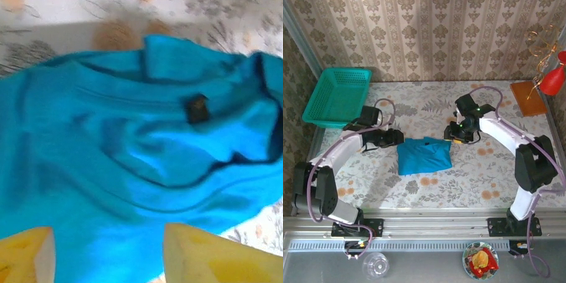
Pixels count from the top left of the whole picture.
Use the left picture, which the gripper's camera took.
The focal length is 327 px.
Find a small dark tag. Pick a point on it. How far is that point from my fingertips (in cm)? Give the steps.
Where the fingertips would meet: pixel (109, 241), depth ≈ 9.4 cm
Small dark tag: pixel (194, 109), depth ≈ 18.9 cm
Forward = object depth - fingertip depth = 18.9 - 9.4 = 9.5 cm
Right of the fingertips ≈ 5.1 cm
Down from the fingertips ≈ -4.2 cm
Straight-line distance = sqrt(forward^2 + right^2 + down^2) = sqrt(9.5^2 + 5.1^2 + (-4.2)^2) = 11.6 cm
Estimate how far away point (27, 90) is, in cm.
14.9
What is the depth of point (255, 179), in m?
0.213
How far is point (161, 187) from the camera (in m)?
0.186
